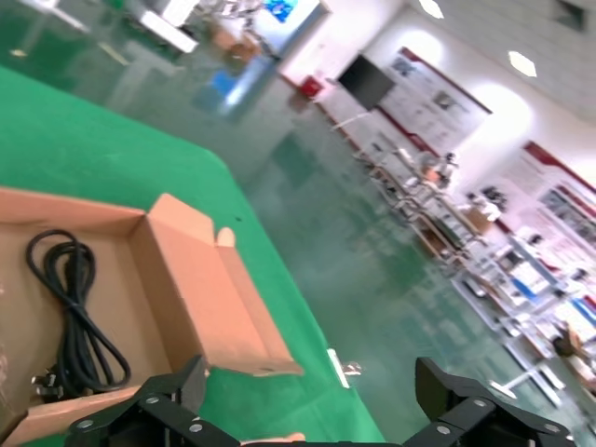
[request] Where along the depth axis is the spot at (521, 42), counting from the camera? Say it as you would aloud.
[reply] four hundred sixty-one centimetres
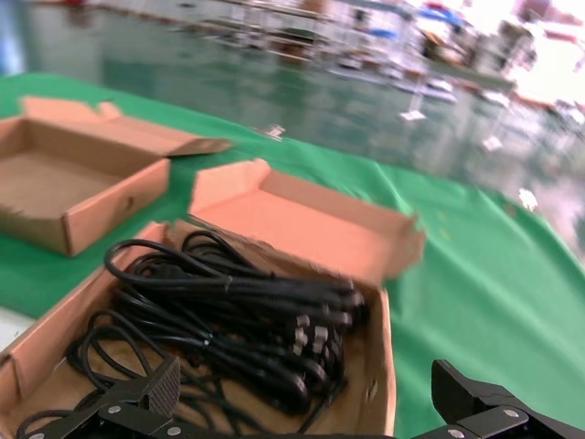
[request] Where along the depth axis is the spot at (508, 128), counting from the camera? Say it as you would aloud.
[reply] three hundred forty-nine centimetres
